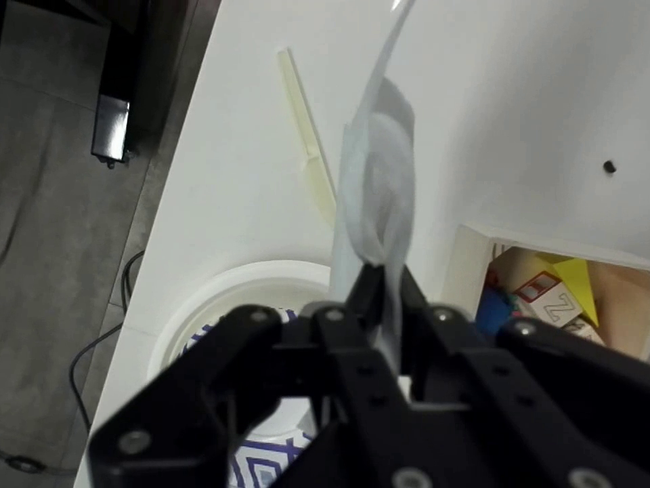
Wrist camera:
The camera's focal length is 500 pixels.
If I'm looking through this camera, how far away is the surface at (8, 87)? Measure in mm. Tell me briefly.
The estimated depth of the surface at (8, 87) from the camera is 1126 millimetres.

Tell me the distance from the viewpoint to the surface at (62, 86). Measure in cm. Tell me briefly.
From the lens, the surface at (62, 86) is about 113.3 centimetres away.

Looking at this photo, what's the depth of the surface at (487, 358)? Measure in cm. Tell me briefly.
Looking through the camera, the surface at (487, 358) is about 10.5 centimetres away.

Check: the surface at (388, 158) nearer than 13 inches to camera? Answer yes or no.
yes

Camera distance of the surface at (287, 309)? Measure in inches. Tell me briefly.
The distance between the lens and the surface at (287, 309) is 15.2 inches.

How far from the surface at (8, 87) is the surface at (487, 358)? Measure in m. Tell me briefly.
Taking depth into account, the surface at (487, 358) and the surface at (8, 87) are 1.348 metres apart.

